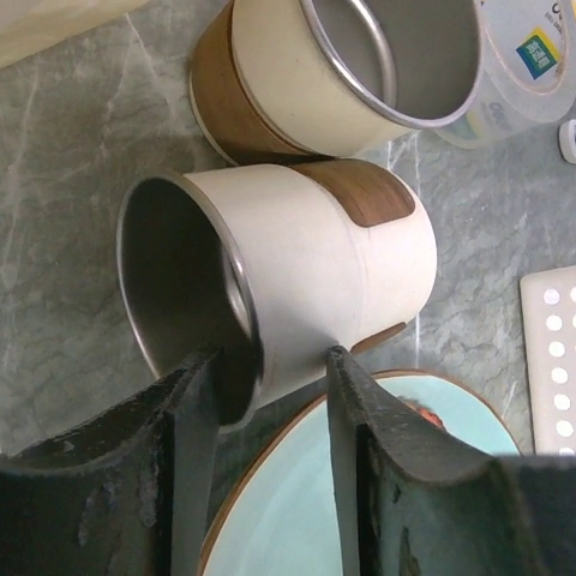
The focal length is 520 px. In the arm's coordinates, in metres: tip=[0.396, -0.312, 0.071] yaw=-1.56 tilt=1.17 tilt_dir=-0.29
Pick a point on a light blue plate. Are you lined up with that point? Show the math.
Light blue plate: at (273, 537)
Spot straight below the gripper: (273, 352)
Gap right in the picture ≈ 0.030 m
Gap up in the picture ≈ -0.064 m
Picture right, in the arm's axes = (cos(yaw), sin(yaw)) = (cos(-1.56), sin(-1.56)) = (0.011, -1.000)
Picture up, in the arm's axes = (-sin(yaw), cos(yaw)) = (1.000, 0.011)
Move = gap right * picture right + gap up * picture up = 0.030 * (0.011, -1.000) + (-0.064) * (1.000, 0.011) = (-0.064, -0.031) m
Target = tip + move = (0.396, -0.312) + (-0.064, -0.031) = (0.332, -0.343) m
Length of the move = sqrt((-0.064)^2 + (-0.031)^2) = 0.071 m
Lined up (within 0.02 m)? 0.071 >= 0.02, so no
